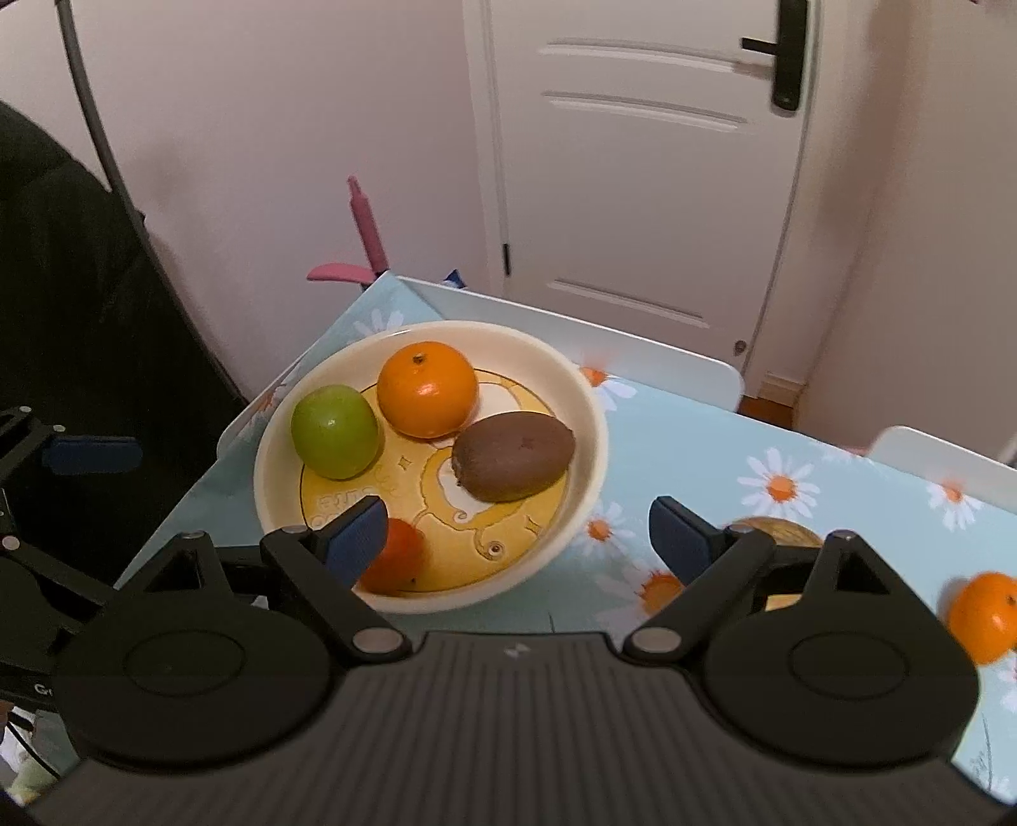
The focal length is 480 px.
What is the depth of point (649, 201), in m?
1.09
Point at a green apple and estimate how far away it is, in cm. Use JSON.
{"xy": [334, 426], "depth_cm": 25.1}
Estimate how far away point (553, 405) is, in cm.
30.0
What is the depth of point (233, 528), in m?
0.25
